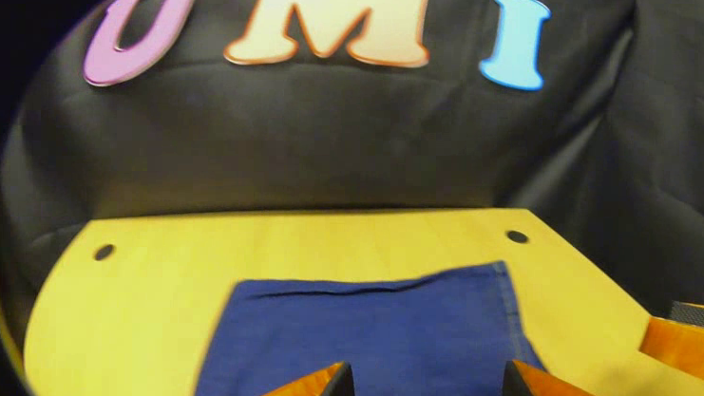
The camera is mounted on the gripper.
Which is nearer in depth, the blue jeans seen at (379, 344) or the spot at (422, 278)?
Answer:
the blue jeans seen at (379, 344)
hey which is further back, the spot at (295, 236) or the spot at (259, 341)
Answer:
the spot at (295, 236)
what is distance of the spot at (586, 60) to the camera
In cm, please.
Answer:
about 52 cm
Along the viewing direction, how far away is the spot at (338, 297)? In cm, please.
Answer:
about 38 cm
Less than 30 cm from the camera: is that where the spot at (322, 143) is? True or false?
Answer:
false
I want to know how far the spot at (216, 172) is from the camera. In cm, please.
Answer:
about 53 cm
